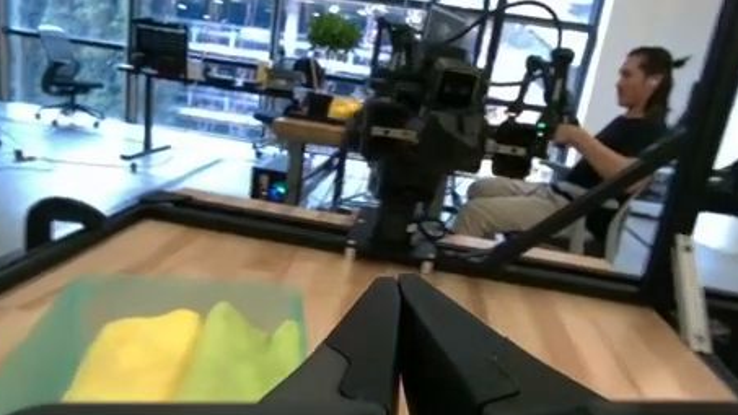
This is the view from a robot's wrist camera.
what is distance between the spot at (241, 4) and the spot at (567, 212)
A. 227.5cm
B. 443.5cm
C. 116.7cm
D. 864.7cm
B.
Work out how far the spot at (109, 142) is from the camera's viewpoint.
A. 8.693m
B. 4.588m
B.
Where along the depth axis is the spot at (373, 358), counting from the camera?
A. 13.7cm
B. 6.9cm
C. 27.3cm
B.
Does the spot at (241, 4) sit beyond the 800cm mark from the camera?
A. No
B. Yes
A.
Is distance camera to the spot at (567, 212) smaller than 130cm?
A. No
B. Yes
B.
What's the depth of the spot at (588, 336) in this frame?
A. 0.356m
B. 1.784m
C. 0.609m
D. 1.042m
C.
